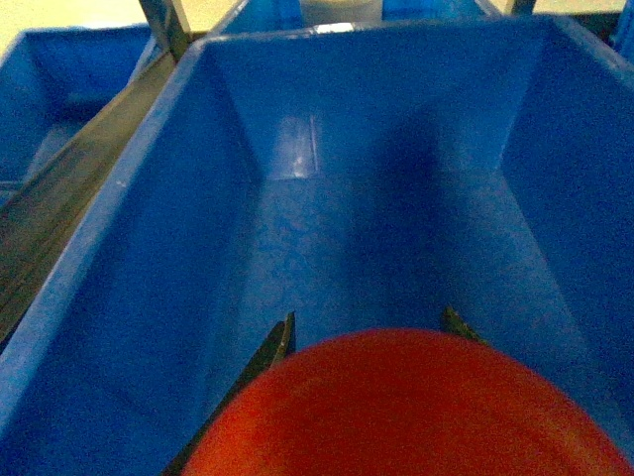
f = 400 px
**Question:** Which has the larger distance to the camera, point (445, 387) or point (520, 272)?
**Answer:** Point (520, 272).

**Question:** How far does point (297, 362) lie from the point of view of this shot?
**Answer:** 13.7 centimetres.

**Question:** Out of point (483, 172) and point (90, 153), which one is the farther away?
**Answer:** Point (90, 153).

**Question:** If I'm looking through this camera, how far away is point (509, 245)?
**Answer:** 39.9 centimetres.

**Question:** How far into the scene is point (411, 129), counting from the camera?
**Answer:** 44.3 centimetres.

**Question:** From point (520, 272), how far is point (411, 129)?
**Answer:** 19.0 centimetres.

